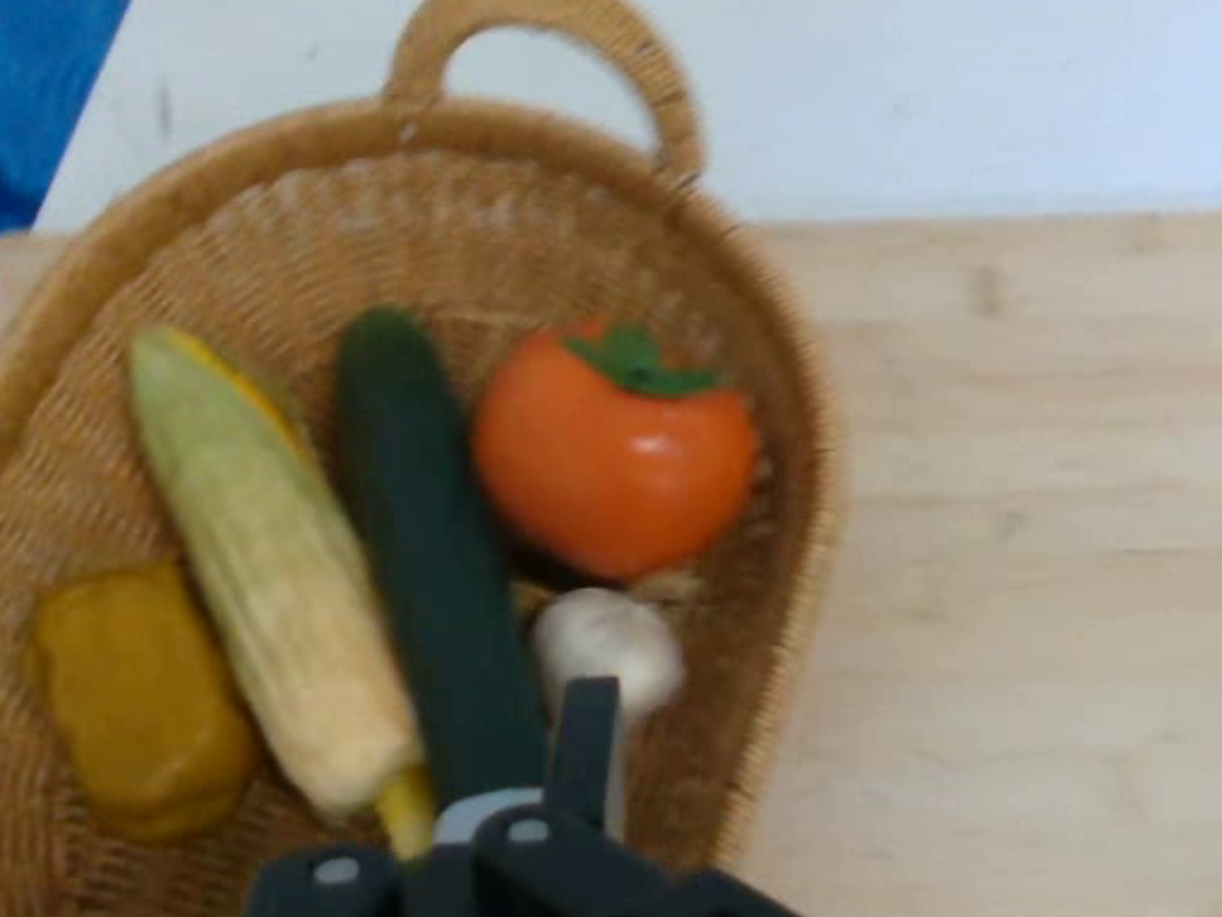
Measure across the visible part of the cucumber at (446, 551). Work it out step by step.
Actual size: about 3.9 cm
Edges: (373, 573), (498, 536)
Size in pixels = sqrt((498 - 373)^2 + (573 - 536)^2) = 130 px
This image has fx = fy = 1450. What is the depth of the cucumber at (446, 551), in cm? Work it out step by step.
Depth = focal length * actual size / size in pixels = 1450 * 3.9 / 130 = 43.5 cm
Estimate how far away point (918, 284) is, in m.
0.554
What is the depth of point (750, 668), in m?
0.441
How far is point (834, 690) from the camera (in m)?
0.494
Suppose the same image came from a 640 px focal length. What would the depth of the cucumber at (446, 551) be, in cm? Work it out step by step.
Depth = focal length * actual size / size in pixels = 640 * 3.9 / 130 = 19.2 cm
